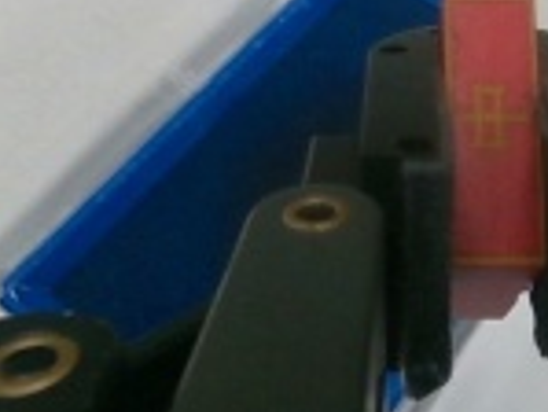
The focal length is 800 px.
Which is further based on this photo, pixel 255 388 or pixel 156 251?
pixel 156 251

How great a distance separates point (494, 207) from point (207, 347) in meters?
0.046

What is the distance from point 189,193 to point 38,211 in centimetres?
4.1

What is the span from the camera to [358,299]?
0.222 feet

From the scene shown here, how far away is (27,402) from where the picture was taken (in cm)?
6.4

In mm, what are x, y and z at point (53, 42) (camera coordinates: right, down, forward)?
(-58, -44, 227)

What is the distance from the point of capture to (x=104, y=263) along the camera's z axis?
0.184 m

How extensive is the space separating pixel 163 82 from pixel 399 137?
141mm

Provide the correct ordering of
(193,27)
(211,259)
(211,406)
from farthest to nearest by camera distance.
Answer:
(193,27)
(211,259)
(211,406)

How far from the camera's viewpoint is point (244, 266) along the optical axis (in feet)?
0.240

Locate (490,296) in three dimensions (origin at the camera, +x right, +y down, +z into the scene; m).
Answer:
(0.028, 0.012, 0.101)

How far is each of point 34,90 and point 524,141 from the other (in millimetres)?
156

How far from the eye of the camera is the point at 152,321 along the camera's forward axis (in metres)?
0.177

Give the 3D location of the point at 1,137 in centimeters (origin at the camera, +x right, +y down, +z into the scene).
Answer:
(-6.7, -1.7, 21.6)

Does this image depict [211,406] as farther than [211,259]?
No

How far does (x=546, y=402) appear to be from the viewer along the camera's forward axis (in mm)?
178

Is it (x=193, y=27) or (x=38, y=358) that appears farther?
(x=193, y=27)

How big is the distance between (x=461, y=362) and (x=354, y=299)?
12.5 centimetres

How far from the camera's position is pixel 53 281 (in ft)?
0.599

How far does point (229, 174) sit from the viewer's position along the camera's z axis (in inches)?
7.53

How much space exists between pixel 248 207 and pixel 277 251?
4.43 inches

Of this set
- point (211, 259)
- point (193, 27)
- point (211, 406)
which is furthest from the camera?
point (193, 27)

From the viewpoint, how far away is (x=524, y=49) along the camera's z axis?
0.100 meters
